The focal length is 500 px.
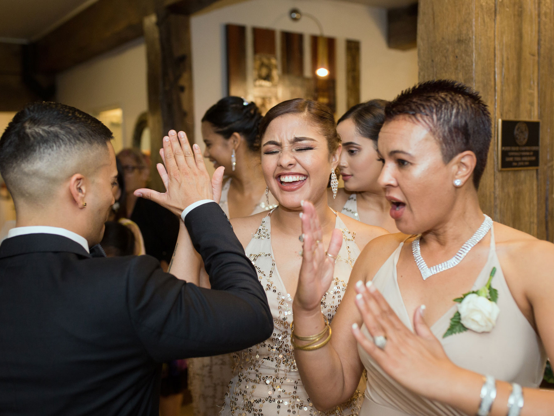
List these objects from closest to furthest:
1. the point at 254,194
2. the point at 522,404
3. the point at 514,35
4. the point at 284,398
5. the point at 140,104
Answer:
the point at 522,404
the point at 284,398
the point at 514,35
the point at 254,194
the point at 140,104

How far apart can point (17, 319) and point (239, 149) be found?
2235mm

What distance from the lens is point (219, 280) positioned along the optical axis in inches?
51.3

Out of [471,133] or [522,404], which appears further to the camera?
[471,133]

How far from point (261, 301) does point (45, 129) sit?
68 centimetres

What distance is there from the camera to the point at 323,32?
231 inches

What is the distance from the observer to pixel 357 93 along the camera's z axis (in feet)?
20.0

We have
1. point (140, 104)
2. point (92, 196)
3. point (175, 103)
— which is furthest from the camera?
point (140, 104)

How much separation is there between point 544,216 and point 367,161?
36.5 inches

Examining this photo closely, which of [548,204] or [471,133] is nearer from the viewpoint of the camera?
[471,133]

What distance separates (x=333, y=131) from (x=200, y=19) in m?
3.52

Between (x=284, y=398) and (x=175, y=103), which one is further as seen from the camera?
(x=175, y=103)

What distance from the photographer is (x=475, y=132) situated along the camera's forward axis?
131cm

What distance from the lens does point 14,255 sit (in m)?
1.18

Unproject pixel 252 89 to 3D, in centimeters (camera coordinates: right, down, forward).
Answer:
(-26, -125, 532)

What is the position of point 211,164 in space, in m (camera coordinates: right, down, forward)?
(-0.63, -0.43, 4.92)

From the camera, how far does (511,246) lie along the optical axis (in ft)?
4.28

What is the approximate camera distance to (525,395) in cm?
109

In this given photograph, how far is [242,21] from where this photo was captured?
17.4 feet

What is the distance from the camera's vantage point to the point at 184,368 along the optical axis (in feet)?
11.0

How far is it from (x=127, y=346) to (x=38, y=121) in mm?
585

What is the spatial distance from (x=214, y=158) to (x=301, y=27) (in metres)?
3.07

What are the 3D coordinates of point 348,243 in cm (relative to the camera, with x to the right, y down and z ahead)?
(29, 14, 205)
